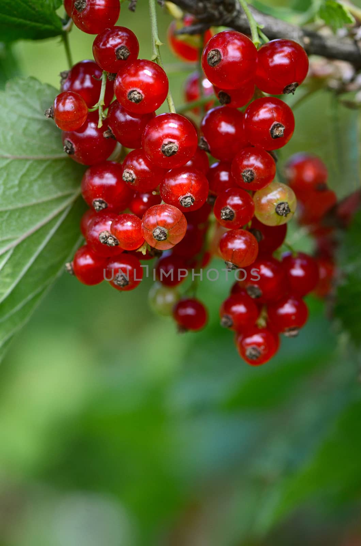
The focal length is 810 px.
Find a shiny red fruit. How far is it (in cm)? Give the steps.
Position in the image: (229, 59)
Endpoints: (226, 88), (232, 30)
Size in pixels = √((232 − 226)² + (88 − 30)²) = 58 px
Real size ≈ 1.0 cm
Distance = focal length × real size / size in pixels = 810 × 1.0 / 58 = 14.0 cm
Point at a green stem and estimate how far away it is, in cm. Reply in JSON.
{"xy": [67, 48], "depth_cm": 16.6}
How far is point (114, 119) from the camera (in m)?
0.145
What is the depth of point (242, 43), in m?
0.140
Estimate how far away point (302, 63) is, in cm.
14.4
